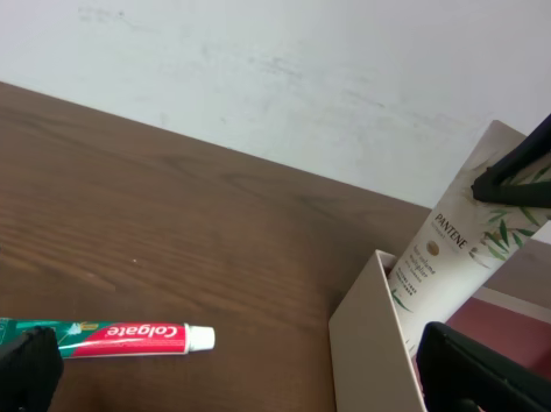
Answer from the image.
Robot, how far are your fingertips from the Pantene tube @ (474, 232)? 0.204 m away.
